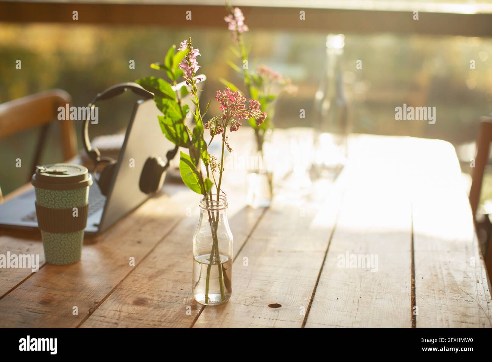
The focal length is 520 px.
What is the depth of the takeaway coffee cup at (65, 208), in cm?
96.6
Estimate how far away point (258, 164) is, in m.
1.354
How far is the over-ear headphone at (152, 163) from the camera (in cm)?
116.5
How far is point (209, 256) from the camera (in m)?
0.848
